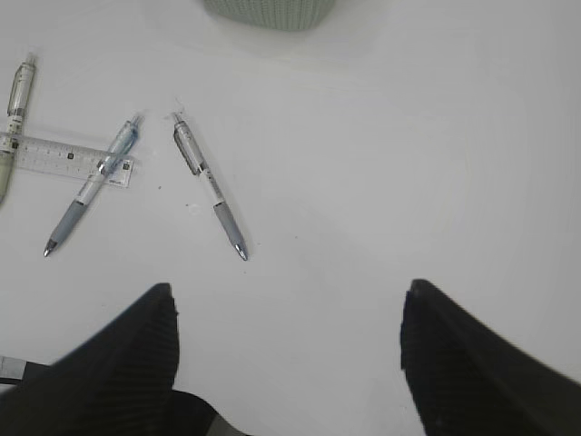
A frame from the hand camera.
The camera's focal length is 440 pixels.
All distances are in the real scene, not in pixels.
Operator: Compute the norm of the vector from pixel (x=223, y=279) to pixel (x=272, y=51). Tell me briefly.
Robot: Straight-line distance, pixel (x=223, y=279) to pixel (x=272, y=51): 21.7 cm.
Operator: How far do you reckon the white-grey pen near (x=210, y=186) is from pixel (x=146, y=421)? Answer in a sentence.
Robot: The vector from the white-grey pen near (x=210, y=186) to pixel (x=146, y=421) has a length of 31.1 cm.
Operator: I'd like the distance from the camera to the white-grey pen near (x=210, y=186). Answer in a sentence.
Robot: From where the picture was taken, the white-grey pen near (x=210, y=186) is about 39.8 cm away.
Operator: Roughly how far is pixel (x=159, y=113) from pixel (x=402, y=179) in the actual scene? Tell me briefly.
Robot: The estimated distance from pixel (x=402, y=179) to pixel (x=159, y=113) is 23.2 cm.
Operator: Depth check: is pixel (x=146, y=421) in front of pixel (x=272, y=51) from the camera's point of view? True or false?
Robot: true
Operator: Give me the depth of pixel (x=159, y=113). Tell me briefly.
Robot: The camera depth at pixel (x=159, y=113) is 41.5 cm.
Operator: Tell me how far into the scene pixel (x=122, y=106) sits, measured from the camera. Tell me briefly.
Robot: Looking through the camera, pixel (x=122, y=106) is about 41.6 cm away.
